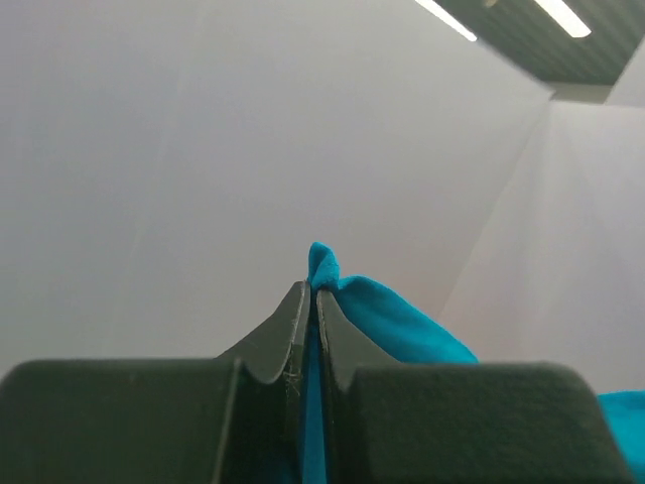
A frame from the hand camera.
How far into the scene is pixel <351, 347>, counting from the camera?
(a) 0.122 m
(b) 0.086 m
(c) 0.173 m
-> b
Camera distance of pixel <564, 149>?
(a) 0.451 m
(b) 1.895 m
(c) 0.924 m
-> c
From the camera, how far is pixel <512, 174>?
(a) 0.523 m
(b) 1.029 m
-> b
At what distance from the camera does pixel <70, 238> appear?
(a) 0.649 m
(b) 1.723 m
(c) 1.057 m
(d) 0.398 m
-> a
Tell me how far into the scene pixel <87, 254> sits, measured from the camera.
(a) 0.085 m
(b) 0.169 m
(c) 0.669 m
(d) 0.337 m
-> c
